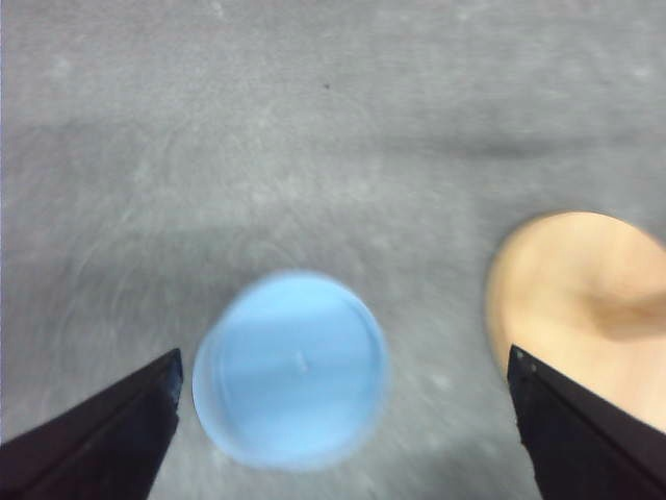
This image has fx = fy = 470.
1. Which sits in front relative to the camera, the spot at (97, 76) or the spot at (348, 49)? Answer in JSON.
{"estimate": "spot at (97, 76)"}
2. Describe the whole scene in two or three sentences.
A grey, slightly wrinkled surface fills the view, with a rounded light-blue object near the bottom centre. A round, tan, wood-like object with a raised part sits at the right edge, partly out of view. Two black gripper fingers reach in from the bottom corners.
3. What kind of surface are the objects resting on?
The objects are resting on a grey, slightly wrinkled surface.
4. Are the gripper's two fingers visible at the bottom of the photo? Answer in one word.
Yes
5. Say whether the spot at (318, 101) sits closer to the lens than the apparently inverted cup at pixel (290, 366) does. Answer in JSON.
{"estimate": false}
